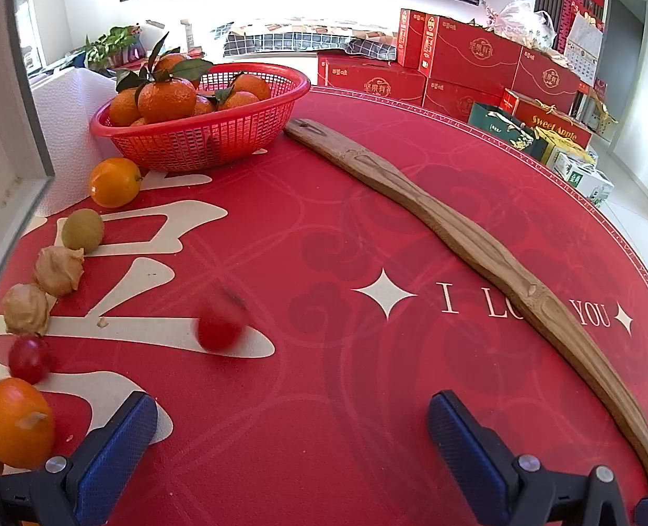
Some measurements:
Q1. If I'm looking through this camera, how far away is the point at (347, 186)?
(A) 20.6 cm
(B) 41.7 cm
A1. (A)

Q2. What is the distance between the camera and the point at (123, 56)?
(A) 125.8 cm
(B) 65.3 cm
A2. (A)

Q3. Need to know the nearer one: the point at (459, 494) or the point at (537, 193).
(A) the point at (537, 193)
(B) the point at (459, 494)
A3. (B)

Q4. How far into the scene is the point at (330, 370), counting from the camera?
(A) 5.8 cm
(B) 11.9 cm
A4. (B)

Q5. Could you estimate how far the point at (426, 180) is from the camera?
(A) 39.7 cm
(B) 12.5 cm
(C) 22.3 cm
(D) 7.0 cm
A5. (C)

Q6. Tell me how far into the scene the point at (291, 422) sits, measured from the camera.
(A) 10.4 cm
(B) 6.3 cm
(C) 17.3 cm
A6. (A)

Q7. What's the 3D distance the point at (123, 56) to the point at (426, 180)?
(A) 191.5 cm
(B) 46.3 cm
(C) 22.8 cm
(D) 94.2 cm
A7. (A)

